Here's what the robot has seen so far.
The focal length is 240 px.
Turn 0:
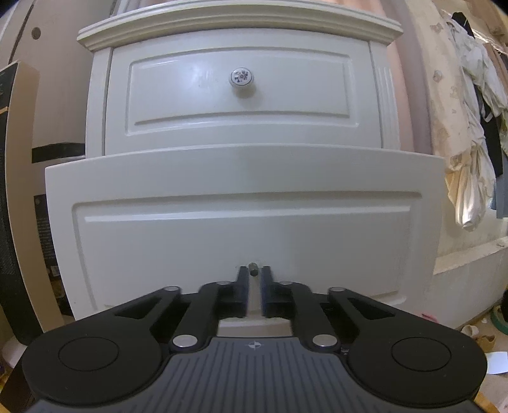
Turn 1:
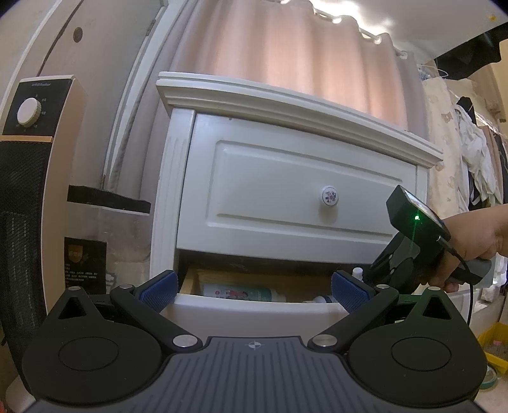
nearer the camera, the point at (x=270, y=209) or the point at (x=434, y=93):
the point at (x=270, y=209)
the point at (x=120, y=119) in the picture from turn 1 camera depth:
739 mm
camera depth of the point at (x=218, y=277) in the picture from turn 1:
433 mm
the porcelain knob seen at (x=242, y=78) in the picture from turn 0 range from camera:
254 mm
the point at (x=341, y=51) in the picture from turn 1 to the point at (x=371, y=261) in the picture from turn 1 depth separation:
511 mm
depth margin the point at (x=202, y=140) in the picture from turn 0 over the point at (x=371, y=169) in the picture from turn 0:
143 mm
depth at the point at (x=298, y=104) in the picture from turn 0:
284 mm
